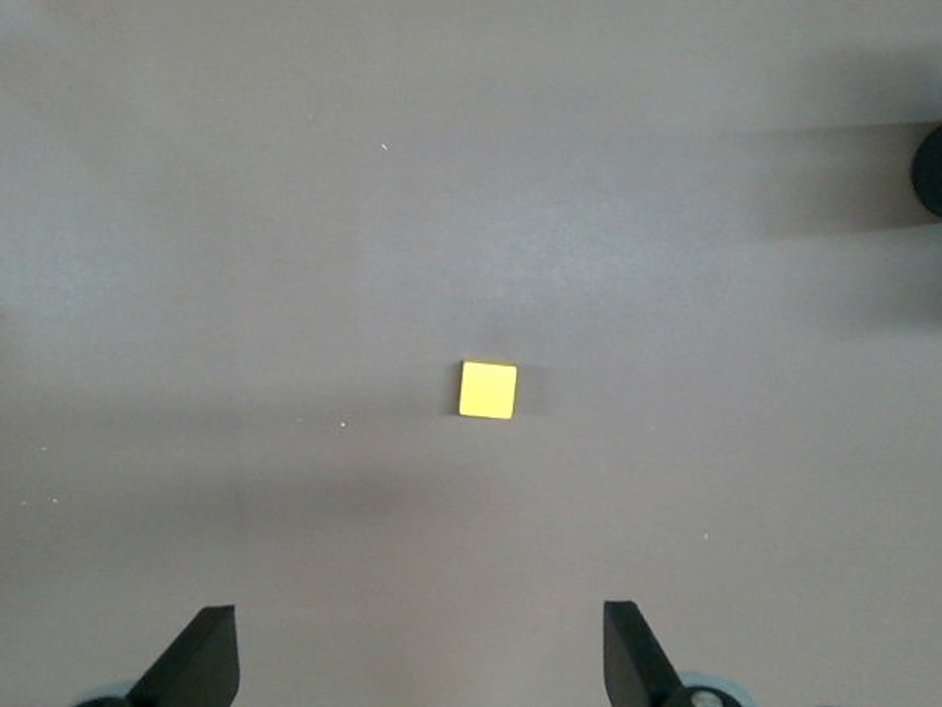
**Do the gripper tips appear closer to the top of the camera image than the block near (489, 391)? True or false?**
false

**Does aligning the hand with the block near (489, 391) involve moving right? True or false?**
true

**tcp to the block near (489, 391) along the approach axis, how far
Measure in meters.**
0.416 meters

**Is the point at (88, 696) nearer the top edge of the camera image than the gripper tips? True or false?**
false

